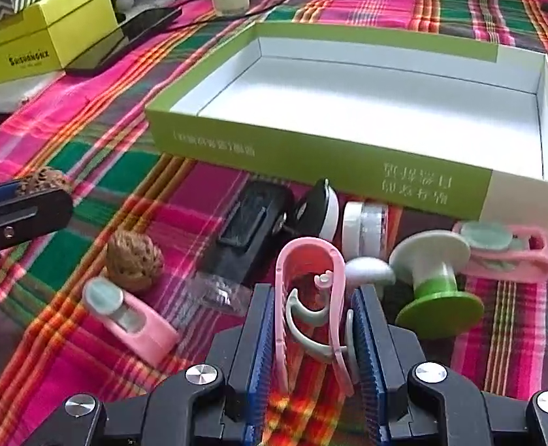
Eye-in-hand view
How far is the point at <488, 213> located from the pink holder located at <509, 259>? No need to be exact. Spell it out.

Three centimetres

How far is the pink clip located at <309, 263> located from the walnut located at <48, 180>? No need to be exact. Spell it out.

Thirteen centimetres

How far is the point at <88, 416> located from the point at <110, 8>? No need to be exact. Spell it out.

Sixty-one centimetres

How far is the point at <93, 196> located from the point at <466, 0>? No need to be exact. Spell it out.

Forty-seven centimetres

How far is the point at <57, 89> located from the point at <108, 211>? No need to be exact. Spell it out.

Twenty-six centimetres

